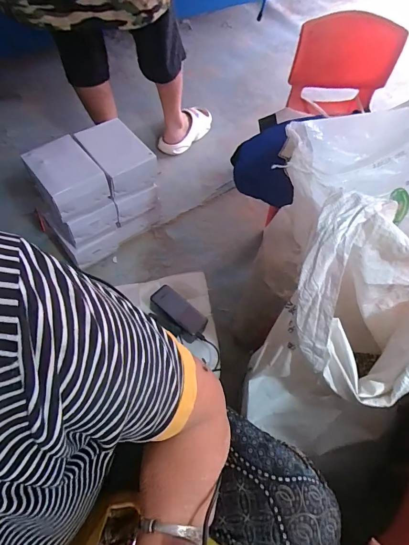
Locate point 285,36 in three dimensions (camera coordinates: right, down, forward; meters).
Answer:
(0.397, -1.164, 1.670)

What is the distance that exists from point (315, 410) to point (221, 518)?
38.8cm

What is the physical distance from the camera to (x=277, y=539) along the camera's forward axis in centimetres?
30.4

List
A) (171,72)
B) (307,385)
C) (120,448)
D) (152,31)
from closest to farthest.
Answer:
(120,448) → (307,385) → (152,31) → (171,72)

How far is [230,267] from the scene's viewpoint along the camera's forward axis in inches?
41.67

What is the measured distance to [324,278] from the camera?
41.9 cm

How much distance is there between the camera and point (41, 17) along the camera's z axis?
68.3cm

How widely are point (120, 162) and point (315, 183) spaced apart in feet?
1.680

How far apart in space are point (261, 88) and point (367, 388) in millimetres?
1353

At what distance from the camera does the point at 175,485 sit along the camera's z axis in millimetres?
301

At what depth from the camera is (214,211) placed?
116.2 cm

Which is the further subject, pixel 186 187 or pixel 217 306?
pixel 186 187

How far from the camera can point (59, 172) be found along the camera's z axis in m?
0.762

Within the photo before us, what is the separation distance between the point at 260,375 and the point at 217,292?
41.8cm

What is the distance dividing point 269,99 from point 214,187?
514 mm

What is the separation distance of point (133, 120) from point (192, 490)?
1390mm

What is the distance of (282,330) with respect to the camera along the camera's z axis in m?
0.532

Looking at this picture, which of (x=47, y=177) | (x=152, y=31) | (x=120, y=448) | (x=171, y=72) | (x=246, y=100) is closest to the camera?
(x=120, y=448)

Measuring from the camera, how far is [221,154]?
1.270 metres

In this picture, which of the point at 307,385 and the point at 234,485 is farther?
the point at 307,385

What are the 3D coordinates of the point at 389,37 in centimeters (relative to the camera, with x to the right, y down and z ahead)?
(47.3, -60.3, 86.9)

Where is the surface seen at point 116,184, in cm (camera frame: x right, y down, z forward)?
(-21.6, -21.5, 83.0)

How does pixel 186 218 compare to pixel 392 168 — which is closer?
pixel 392 168
